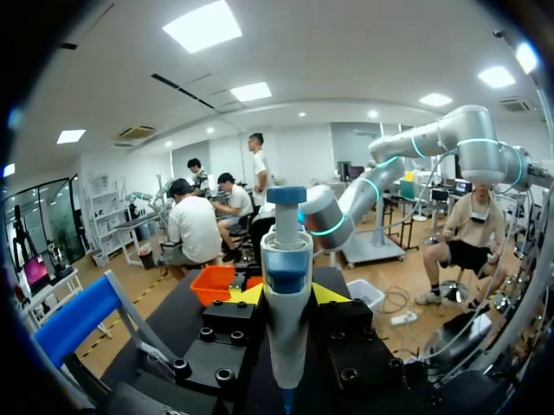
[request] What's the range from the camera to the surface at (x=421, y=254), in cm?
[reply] It's roughly 195.9 cm from the lens.
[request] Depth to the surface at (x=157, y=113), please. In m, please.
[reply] Its depth is about 2.356 m.
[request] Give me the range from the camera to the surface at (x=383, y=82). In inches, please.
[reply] Maybe 84.0 in.
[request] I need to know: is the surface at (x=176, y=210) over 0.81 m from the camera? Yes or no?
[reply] Yes
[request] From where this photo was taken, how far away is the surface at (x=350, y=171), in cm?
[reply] About 482.5 cm from the camera.
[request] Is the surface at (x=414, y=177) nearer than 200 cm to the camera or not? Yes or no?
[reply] No
